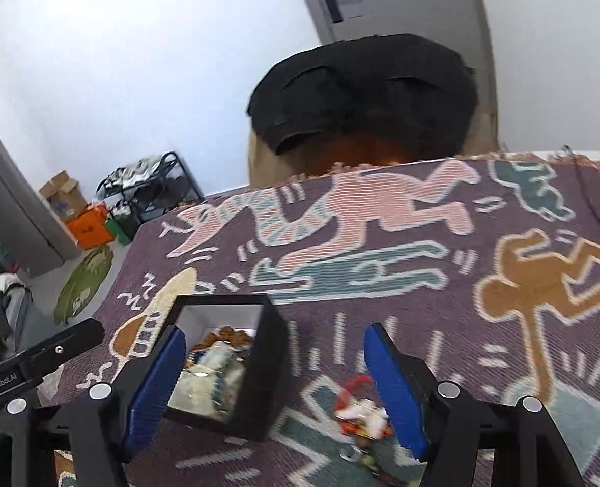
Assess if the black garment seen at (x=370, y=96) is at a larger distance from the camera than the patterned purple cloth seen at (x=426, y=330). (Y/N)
Y
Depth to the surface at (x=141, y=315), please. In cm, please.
Around 37.8cm.
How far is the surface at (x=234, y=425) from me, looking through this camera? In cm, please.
Approximately 19.0cm.
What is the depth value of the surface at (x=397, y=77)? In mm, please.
It's about 515mm away.
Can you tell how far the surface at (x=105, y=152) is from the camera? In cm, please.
About 180.8cm from the camera.
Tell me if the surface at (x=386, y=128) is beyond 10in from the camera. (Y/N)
Y
